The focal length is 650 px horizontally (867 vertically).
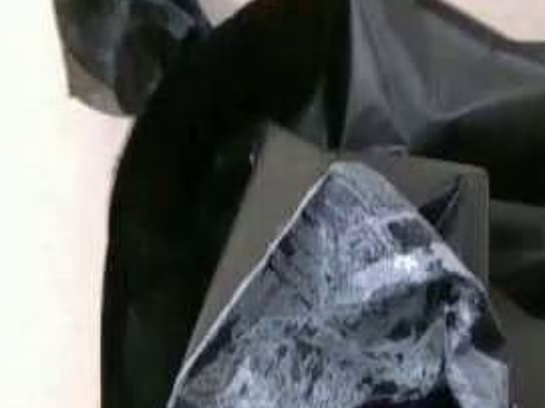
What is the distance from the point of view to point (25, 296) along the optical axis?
1.302 ft

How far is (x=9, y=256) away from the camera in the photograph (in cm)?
39.4

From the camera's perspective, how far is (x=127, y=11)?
27.9 centimetres

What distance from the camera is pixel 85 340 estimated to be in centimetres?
38.8
